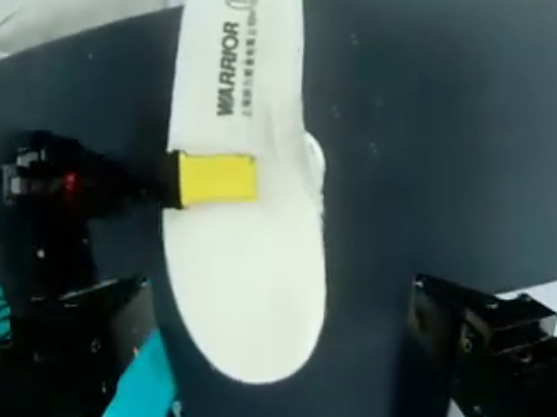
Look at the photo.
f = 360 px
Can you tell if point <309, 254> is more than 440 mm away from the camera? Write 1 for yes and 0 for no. 0
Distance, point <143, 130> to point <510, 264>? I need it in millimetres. 450
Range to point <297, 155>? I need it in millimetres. 180
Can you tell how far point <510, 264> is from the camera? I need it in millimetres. 359
